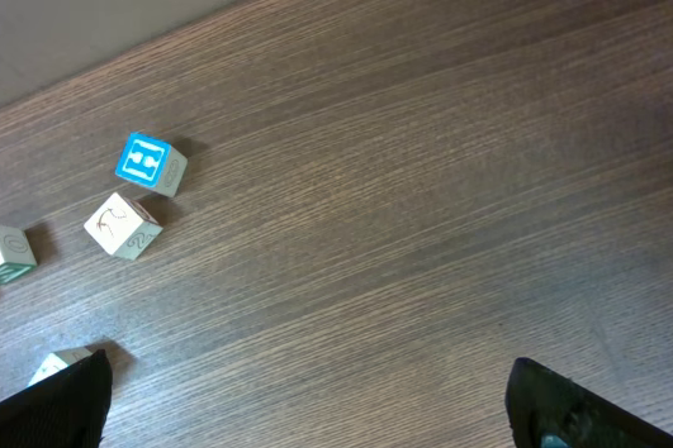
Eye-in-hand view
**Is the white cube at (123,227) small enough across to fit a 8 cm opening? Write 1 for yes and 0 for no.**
1

